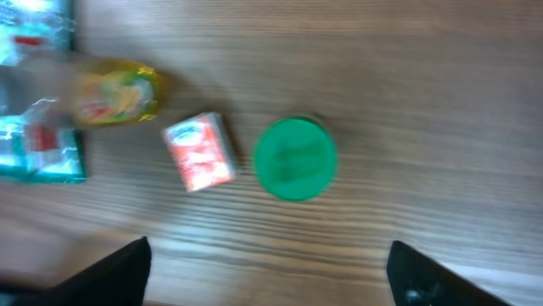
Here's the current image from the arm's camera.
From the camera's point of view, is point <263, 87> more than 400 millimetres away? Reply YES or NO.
NO.
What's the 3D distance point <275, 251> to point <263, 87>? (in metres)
It comes to 0.188 metres.
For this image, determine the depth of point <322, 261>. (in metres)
About 0.316 metres from the camera.
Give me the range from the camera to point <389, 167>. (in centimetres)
About 28.1 centimetres from the camera.
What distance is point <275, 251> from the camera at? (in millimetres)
Point <275, 251> sits about 324 millimetres away.
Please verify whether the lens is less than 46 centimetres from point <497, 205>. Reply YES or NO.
YES.
